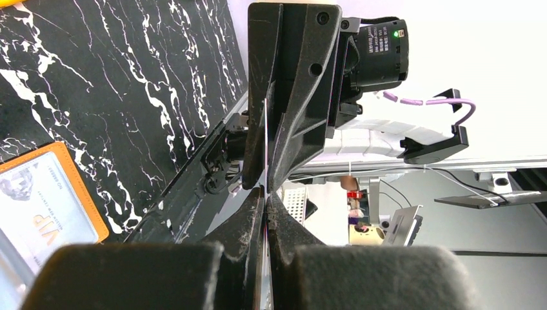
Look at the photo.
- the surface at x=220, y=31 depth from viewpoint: 0.597m
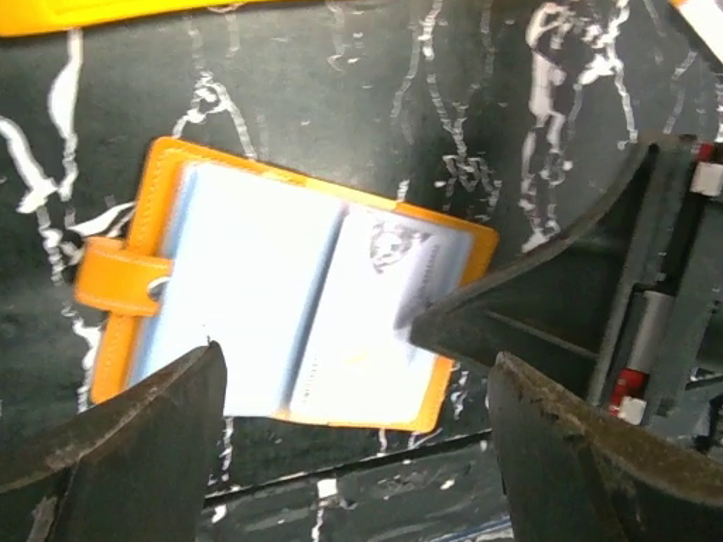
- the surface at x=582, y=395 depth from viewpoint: 0.219m
